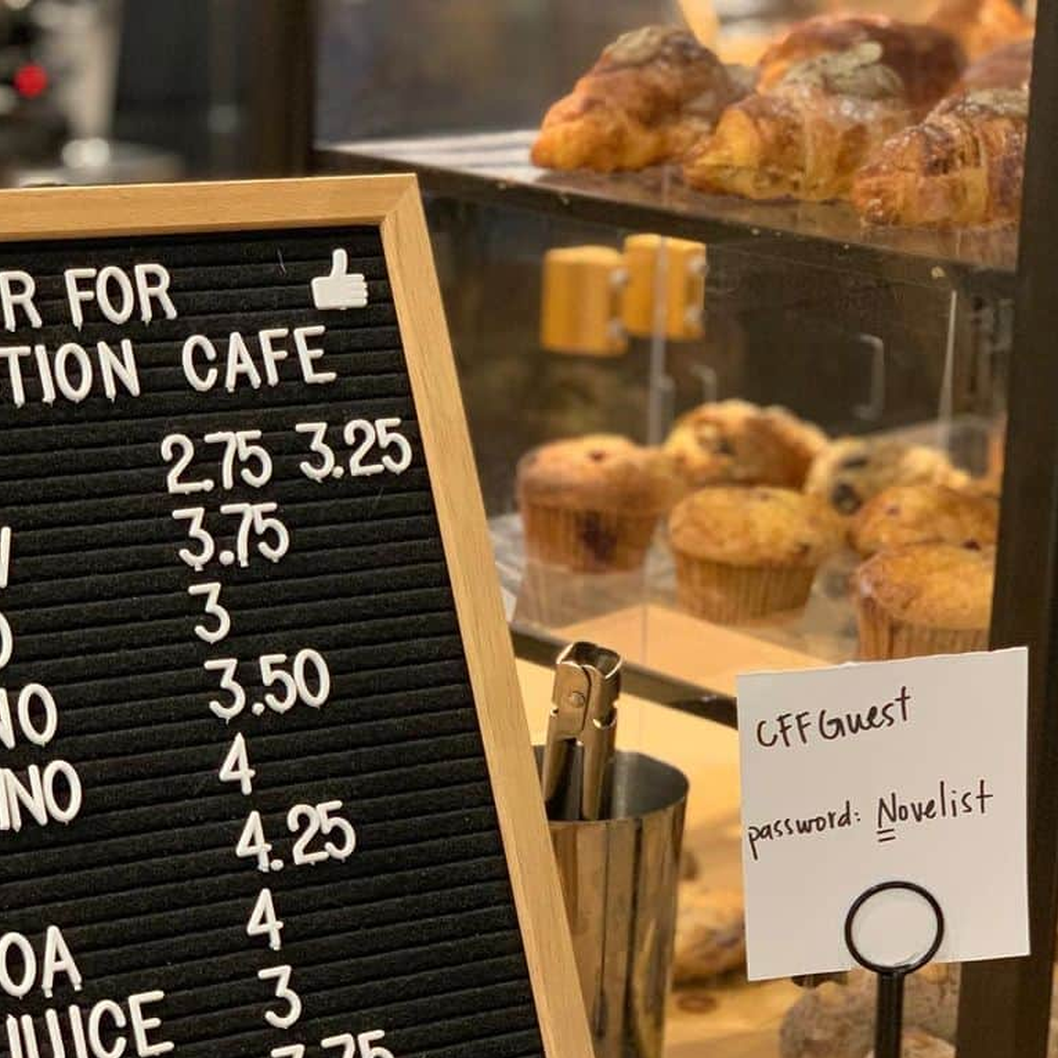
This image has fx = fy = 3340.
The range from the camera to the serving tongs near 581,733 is 130.6 cm.
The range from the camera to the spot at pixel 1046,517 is 129.8 cm.
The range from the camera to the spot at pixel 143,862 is 116.5 cm.
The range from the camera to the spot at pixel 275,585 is 119.5 cm.
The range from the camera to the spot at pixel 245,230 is 120.8 cm.
